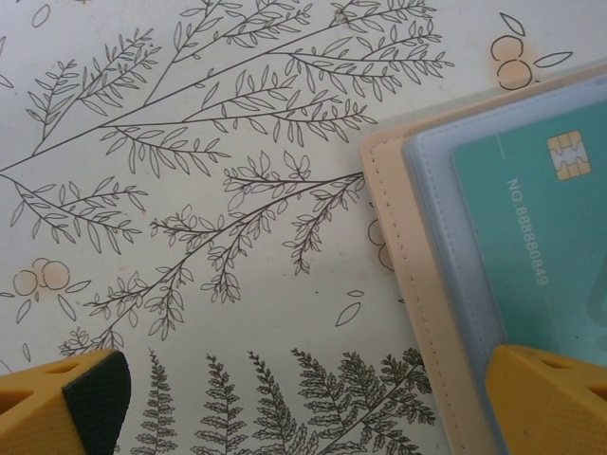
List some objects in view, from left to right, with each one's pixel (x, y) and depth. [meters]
- beige leather card holder: [469, 432]; 0.102 m
- teal bank card: [535, 194]; 0.098 m

